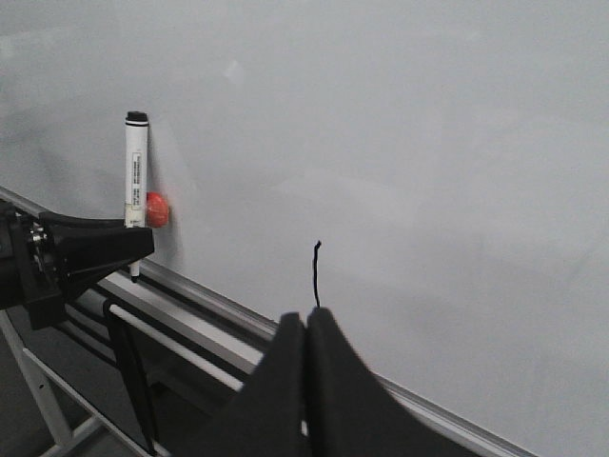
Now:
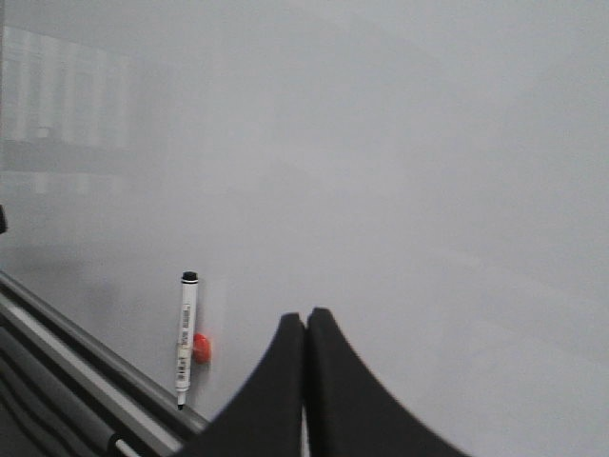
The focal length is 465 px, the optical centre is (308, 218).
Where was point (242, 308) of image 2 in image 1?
[184, 153]
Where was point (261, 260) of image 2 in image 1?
[188, 86]
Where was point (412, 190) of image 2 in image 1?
out of view
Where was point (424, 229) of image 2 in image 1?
out of view
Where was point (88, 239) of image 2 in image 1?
[2, 102]
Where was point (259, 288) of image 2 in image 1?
[196, 124]
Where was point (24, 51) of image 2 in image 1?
out of view
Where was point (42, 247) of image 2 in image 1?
out of view
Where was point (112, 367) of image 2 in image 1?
hidden
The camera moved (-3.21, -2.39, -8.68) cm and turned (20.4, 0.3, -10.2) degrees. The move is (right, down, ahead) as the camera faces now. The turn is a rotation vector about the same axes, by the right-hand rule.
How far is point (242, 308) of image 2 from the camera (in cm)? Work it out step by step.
Match in image 1: (184, 153)
Lens distortion: small
With the camera's turn undone = (184, 153) rotated by (-20.4, -0.3, 10.2) degrees = (179, 298)
Parallax in x = 179 - 242 = -63 px
Pixels from centre = 179 - 308 = -129 px
Depth = (focal length * move right - pixels from centre * move ahead) / parallax = (465 * (-3.21) - (-129) * (-8.68)) / (-63) = (-1492.65 - 1119.72) / (-63) = -2612.37 / (-63) = 41.5 cm
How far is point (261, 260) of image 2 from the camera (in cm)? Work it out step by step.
Match in image 1: (188, 86)
Lens distortion: small
With the camera's turn undone = (188, 86) rotated by (-20.4, -0.3, 10.2) degrees = (200, 236)
Parallax in x = 200 - 261 = -61 px
Pixels from centre = 200 - 308 = -108 px
Depth = (focal length * move right - pixels from centre * move ahead) / parallax = (465 * (-3.21) - (-108) * (-8.68)) / (-61) = (-1492.65 - 937.44) / (-61) = -2430.09 / (-61) = 39.8 cm
